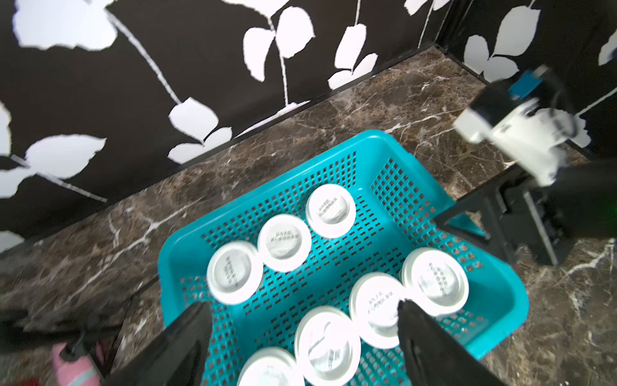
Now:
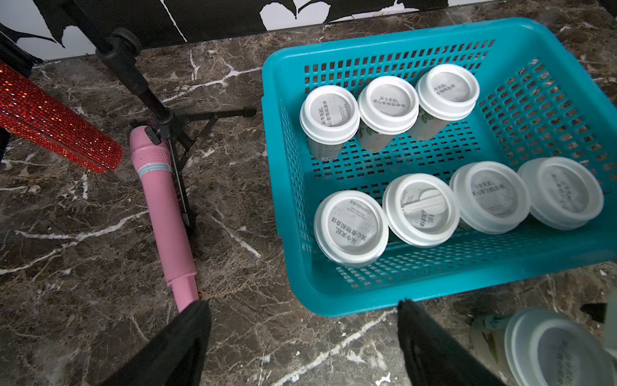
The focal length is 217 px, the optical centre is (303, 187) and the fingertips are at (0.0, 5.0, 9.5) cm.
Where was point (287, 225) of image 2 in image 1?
out of view
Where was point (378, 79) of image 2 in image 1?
[268, 221]
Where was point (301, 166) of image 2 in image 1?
[229, 311]
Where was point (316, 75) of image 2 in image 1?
[215, 234]
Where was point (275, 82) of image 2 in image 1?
[174, 267]
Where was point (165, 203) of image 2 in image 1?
out of view
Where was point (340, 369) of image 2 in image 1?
out of view
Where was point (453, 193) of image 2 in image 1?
[351, 319]
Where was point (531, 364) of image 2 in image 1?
out of view
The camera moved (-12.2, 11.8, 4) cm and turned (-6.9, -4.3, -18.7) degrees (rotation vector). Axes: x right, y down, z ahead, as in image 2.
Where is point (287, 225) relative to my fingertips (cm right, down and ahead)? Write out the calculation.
Same point in image 1: out of view, so can't triangulate
Estimated depth ≈ 17.7 cm
Right of the camera ≈ -1.3 cm
Down from the camera ≈ 2.9 cm
Offset = (right, down, depth) - fingertips = (-1.3, 2.9, 17.7) - (0.0, 5.0, 9.5) = (-1.3, -2.1, 8.2) cm
If I closed now, would that point be between the fingertips? no
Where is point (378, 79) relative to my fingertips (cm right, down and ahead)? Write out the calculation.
Same point in image 1: (268, 221)
Lens distortion: small, but non-square pixels can throw off triangulation
Estimated depth ≈ 26.2 cm
Right of the camera ≈ 9.1 cm
Down from the camera ≈ -12.2 cm
Offset = (right, down, depth) - fingertips = (9.1, -12.2, 26.2) - (0.0, 5.0, 9.5) = (9.1, -17.2, 16.7) cm
If I closed now, would that point be between the fingertips? no
